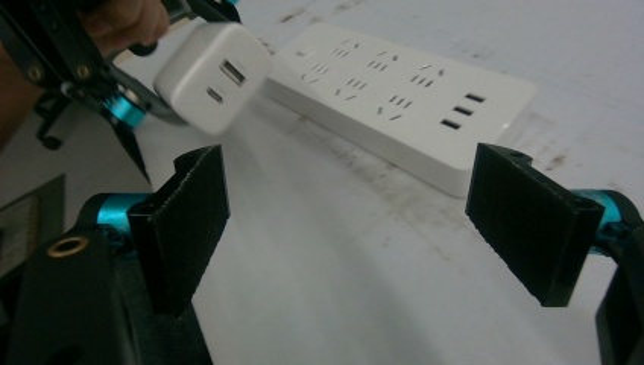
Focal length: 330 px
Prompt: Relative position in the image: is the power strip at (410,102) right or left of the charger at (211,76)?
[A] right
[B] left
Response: [A] right

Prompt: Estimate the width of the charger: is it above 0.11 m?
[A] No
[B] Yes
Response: [A] No

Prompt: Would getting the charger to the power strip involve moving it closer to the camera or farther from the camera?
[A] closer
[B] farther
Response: [B] farther

